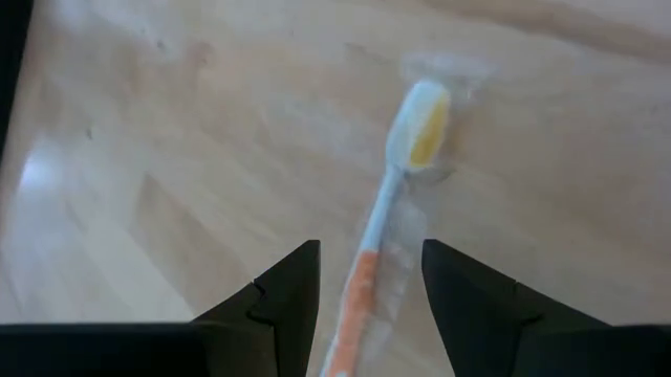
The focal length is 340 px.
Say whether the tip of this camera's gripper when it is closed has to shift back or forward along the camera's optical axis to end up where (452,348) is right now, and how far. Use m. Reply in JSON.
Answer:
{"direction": "back", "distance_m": 0.025}

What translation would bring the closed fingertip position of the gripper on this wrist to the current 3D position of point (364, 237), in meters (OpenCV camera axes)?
(0.000, -0.001, 0.027)

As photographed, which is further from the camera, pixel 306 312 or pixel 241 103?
pixel 241 103

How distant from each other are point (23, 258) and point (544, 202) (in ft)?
1.493

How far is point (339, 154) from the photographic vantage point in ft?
0.472

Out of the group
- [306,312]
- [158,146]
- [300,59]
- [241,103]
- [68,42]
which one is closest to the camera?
[306,312]

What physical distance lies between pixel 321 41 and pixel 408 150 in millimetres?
66

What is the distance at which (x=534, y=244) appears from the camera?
105 millimetres

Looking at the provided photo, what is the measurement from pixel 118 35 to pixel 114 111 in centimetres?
5.7

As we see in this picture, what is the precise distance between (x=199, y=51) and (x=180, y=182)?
0.078 metres

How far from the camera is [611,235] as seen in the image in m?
0.095

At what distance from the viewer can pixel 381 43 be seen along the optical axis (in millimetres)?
134

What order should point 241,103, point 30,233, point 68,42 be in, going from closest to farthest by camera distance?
point 241,103 → point 68,42 → point 30,233

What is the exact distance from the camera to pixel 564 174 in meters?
0.101

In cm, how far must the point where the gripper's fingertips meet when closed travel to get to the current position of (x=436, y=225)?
2.8

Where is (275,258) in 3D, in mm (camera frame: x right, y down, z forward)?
(-30, 31, 162)

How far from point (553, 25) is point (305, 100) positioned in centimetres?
9.6

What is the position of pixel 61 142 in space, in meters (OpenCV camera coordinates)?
(-0.246, -0.044, 0.298)

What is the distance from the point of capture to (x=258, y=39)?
0.560 ft

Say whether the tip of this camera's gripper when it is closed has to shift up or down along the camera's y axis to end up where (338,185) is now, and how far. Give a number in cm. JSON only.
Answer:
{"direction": "up", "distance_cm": 2.2}

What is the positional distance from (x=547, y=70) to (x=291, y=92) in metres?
0.103

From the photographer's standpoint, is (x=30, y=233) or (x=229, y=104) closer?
(x=229, y=104)

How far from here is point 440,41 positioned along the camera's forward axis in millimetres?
122

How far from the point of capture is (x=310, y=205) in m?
0.151

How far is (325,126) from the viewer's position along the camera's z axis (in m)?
0.148

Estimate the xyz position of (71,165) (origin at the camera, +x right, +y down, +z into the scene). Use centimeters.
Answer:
(-22.7, -2.2, 28.7)

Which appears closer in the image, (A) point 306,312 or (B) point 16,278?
(A) point 306,312
